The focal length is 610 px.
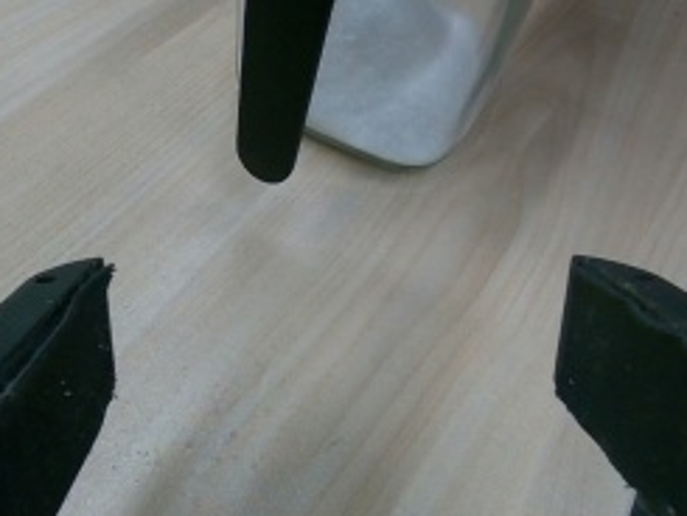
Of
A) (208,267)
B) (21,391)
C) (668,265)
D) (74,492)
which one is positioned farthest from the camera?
(668,265)

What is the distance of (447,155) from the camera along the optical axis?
18.1 cm

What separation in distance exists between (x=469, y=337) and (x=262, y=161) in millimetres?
67

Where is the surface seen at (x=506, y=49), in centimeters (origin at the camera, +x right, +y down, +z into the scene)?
(4.2, -5.4, 16.2)

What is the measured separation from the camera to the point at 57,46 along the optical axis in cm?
19.4

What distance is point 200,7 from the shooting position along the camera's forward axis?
21.7 cm

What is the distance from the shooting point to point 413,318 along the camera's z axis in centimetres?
15.6

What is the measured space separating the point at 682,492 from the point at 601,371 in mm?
19

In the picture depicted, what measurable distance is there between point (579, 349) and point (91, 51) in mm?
176

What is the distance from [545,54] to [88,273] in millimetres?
196

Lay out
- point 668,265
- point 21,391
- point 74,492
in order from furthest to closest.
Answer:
1. point 668,265
2. point 74,492
3. point 21,391

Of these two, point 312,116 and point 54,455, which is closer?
point 54,455

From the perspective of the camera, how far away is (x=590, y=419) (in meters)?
0.095

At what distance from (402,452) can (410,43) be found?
9.5 cm

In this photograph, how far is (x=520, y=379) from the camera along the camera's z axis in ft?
0.494

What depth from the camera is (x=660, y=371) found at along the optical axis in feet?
0.263

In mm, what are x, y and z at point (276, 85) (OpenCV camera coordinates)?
(-14, -37, 128)

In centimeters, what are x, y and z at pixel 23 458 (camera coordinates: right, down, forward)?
(-3.6, 2.2, 6.5)

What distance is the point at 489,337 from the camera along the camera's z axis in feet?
0.512

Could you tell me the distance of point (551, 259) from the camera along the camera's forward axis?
174 millimetres

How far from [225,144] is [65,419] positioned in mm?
118

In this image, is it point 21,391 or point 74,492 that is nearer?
point 21,391

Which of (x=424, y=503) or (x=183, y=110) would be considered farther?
(x=183, y=110)
